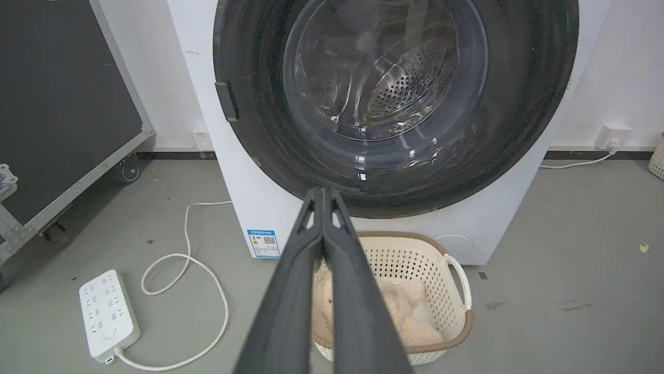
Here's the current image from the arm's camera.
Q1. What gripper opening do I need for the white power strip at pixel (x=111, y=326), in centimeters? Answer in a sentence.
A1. Measured across, the white power strip at pixel (x=111, y=326) comes to 11.2cm.

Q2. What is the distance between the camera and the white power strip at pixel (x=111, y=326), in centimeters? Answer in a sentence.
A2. The white power strip at pixel (x=111, y=326) has a depth from the camera of 56.3cm.

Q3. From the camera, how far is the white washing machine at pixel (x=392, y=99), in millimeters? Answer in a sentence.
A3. From the lens, the white washing machine at pixel (x=392, y=99) is about 441mm away.

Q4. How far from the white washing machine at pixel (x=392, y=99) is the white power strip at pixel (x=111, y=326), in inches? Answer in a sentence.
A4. From the white power strip at pixel (x=111, y=326) to the white washing machine at pixel (x=392, y=99) it is 31.0in.

